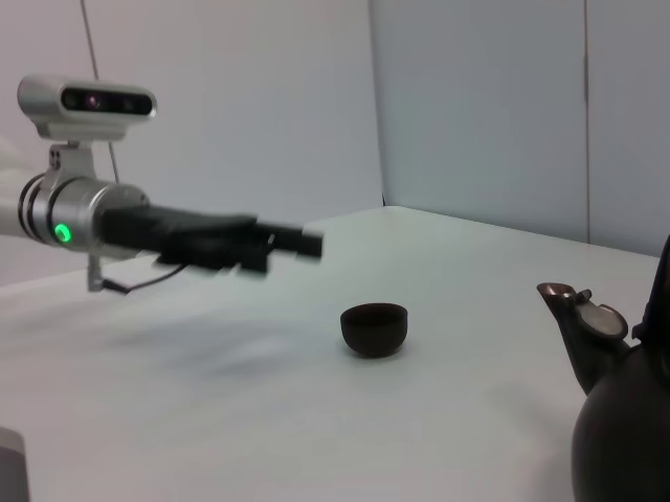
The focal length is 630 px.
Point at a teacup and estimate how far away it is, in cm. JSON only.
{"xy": [374, 327], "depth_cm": 45.7}
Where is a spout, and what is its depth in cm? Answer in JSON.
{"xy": [575, 315], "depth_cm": 29.2}
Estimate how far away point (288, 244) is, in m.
0.465
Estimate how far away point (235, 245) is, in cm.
44.7
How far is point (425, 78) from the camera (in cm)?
89.4
